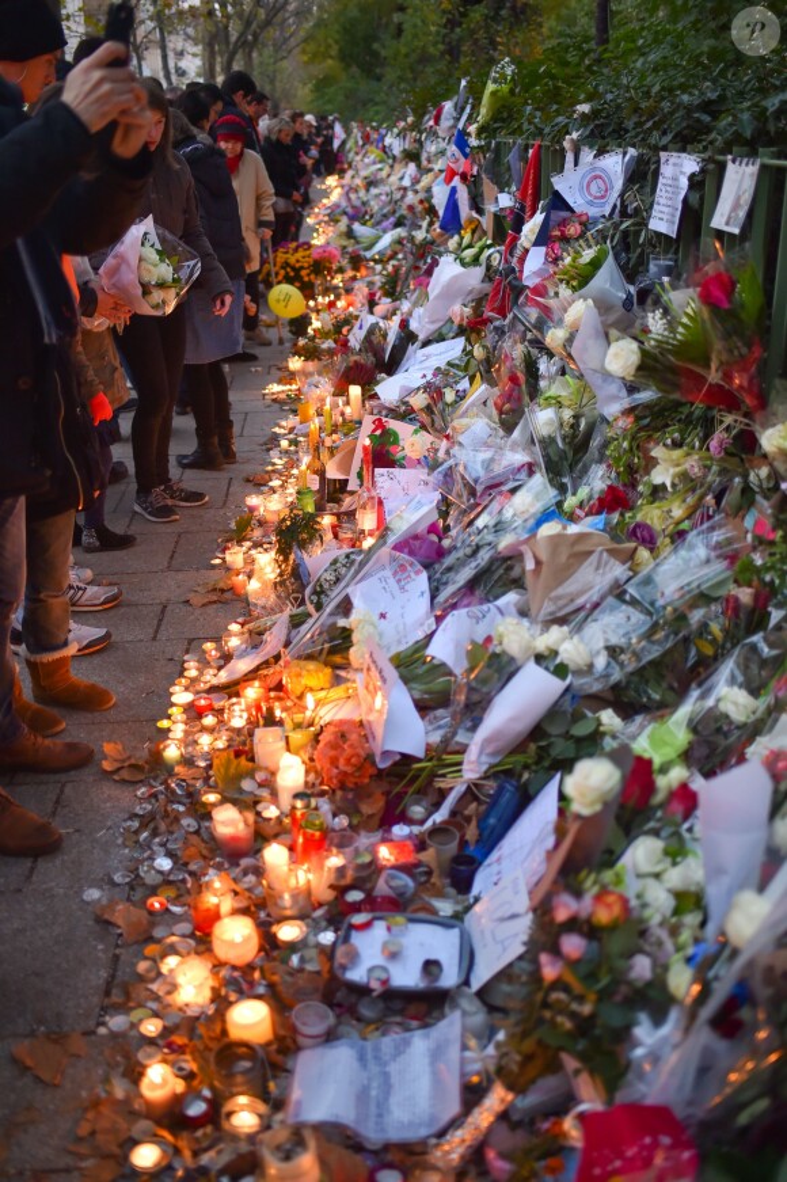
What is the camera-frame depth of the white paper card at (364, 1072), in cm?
216.4
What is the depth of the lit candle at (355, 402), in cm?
618.0
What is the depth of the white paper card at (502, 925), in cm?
244.5
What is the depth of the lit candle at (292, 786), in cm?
308.2
